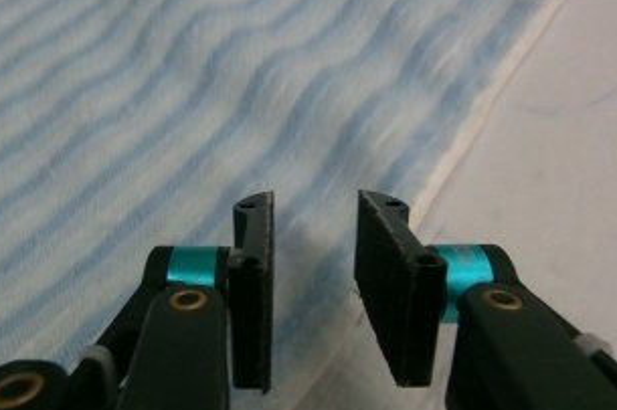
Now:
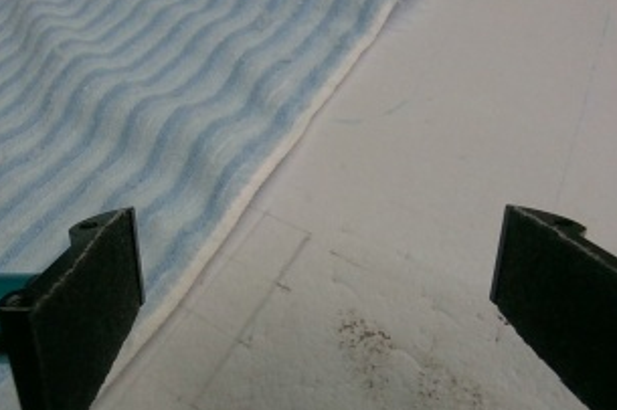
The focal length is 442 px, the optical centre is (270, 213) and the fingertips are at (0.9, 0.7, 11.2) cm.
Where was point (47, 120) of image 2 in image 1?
[142, 67]
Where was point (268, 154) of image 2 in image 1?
[445, 149]
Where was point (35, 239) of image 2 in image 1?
[133, 233]
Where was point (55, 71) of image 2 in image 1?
[152, 2]
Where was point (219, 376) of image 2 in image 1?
out of view
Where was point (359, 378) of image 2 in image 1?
out of view
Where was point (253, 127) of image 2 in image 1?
[419, 107]
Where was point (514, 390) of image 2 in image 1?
out of view
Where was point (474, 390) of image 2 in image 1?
out of view
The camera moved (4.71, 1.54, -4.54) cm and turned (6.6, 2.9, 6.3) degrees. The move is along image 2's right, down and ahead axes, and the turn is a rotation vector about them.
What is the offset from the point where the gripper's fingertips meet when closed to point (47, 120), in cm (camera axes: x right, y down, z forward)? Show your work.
Same point in image 1: (142, 67)
Lens distortion: small
Corrected for the turn = (142, 67) rotated by (-6.6, -2.9, -6.3) degrees = (109, 135)
Parallax in x = 109 - 47 = 62 px
Pixels from centre = 109 - 270 = -161 px
Depth = (focal length × move right - pixels from centre × move ahead) / parallax = (442 × 4.71 - (-161) × (-4.54)) / 62 = (2081.82 - 730.94) / 62 = 1350.88 / 62 = 21.8 cm
Right of the camera ≈ -11.1 cm
Down from the camera ≈ -4.7 cm
From the fingertips = (right, down, depth) - fingertips = (-11.1, -4.7, 21.8) - (0.9, 0.7, 11.2) = (-12.0, -5.4, 10.6) cm
Between the fingers? no
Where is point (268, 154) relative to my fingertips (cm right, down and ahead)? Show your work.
Same point in image 1: (445, 149)
Lens distortion: small
Corrected for the turn = (445, 149) rotated by (-6.6, -2.9, -6.3) degrees = (413, 184)
Parallax in x = 413 - 268 = 145 px
Pixels from centre = 413 - 270 = 143 px
Depth = (focal length × move right - pixels from centre × move ahead) / parallax = (442 × 4.71 - 143 × (-4.54)) / 145 = (2081.82 - (-649.22)) / 145 = 2731.04 / 145 = 18.8 cm
Right of the camera = (x - centre x) × depth / focal length = (268 - 270) × 18.8 / 442 = -0.1 cm
Down from the camera = (y - centre y) × depth / focal length = (154 - 213) × 18.8 / 442 = -2.5 cm
From the fingertips = (right, down, depth) - fingertips = (-0.1, -2.5, 18.8) - (0.9, 0.7, 11.2) = (-1.0, -3.2, 7.6) cm
Between the fingers? no
